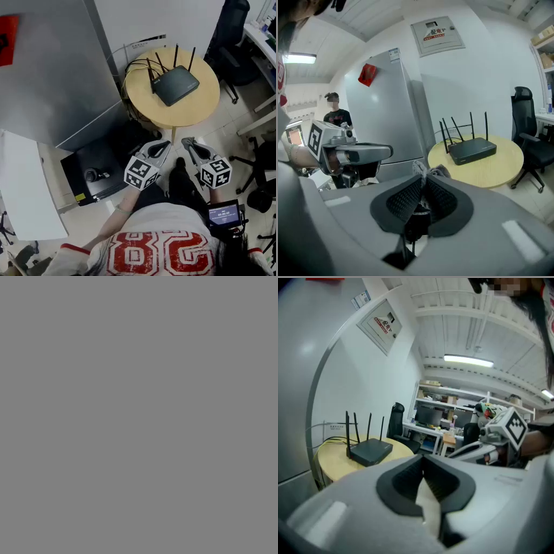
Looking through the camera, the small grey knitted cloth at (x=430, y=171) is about five inches away.
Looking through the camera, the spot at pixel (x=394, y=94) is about sixteen inches away.
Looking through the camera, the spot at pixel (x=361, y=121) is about nineteen inches away.
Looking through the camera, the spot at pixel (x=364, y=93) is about seventeen inches away.
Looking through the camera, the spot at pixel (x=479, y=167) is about ten inches away.
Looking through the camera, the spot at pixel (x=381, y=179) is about twenty-five inches away.
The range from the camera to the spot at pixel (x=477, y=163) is ten inches.
